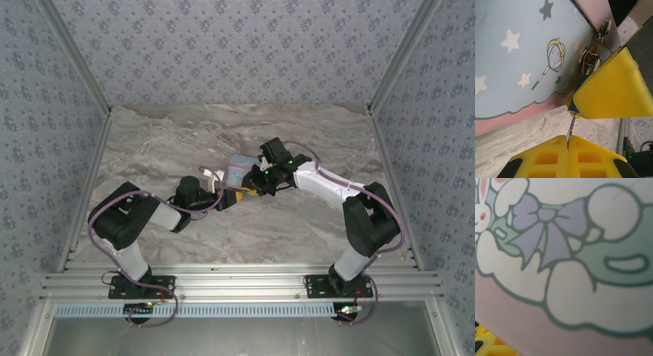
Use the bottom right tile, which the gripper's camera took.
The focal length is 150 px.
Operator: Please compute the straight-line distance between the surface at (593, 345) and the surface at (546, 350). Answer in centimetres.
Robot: 1.6 cm
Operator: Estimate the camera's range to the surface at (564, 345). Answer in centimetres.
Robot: 5.1 cm
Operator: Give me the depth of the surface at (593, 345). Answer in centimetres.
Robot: 5.0 cm
